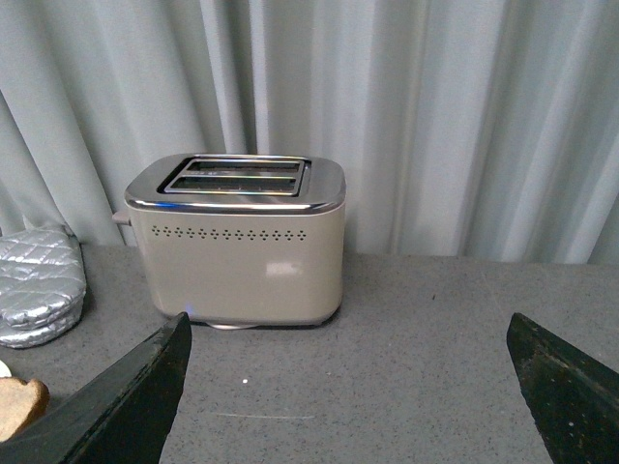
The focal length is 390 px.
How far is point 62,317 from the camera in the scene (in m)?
0.482

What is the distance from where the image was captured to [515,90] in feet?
1.751

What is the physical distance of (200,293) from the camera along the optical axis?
1.505ft

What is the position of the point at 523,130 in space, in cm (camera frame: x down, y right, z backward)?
(-15.5, 31.3, -55.9)

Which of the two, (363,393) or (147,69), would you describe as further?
(147,69)

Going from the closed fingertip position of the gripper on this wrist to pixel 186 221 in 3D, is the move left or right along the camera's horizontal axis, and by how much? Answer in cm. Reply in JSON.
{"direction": "left", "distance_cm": 13.8}

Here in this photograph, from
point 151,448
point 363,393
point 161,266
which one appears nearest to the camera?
point 151,448

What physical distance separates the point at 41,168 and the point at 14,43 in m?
0.173

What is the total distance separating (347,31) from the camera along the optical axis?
496 millimetres

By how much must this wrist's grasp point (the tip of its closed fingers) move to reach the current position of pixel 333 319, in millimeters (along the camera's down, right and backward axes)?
(86, 23, -406)

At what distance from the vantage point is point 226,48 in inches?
20.10

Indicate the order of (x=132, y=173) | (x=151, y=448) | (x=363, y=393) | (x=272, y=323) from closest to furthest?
1. (x=151, y=448)
2. (x=363, y=393)
3. (x=272, y=323)
4. (x=132, y=173)

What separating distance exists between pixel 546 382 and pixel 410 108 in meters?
0.535

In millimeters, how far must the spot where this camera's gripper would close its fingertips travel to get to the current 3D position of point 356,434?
319

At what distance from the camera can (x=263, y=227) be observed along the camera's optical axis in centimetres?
40.5

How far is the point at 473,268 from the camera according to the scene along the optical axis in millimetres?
609

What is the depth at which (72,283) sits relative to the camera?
0.515 m

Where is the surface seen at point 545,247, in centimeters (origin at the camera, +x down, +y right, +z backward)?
(1.9, 40.3, -65.2)

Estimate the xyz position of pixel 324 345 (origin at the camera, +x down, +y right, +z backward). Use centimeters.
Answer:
(13.2, 1.8, -46.8)

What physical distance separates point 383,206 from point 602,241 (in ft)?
1.178

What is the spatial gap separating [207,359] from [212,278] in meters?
0.095

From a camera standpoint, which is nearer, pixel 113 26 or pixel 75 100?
pixel 113 26

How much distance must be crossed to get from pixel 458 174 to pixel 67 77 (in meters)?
0.590

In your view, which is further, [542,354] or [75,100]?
[75,100]

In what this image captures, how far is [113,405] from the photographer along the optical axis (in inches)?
2.63

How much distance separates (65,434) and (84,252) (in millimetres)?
686

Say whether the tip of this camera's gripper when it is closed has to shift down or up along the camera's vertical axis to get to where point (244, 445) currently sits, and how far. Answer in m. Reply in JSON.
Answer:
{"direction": "down", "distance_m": 0.173}
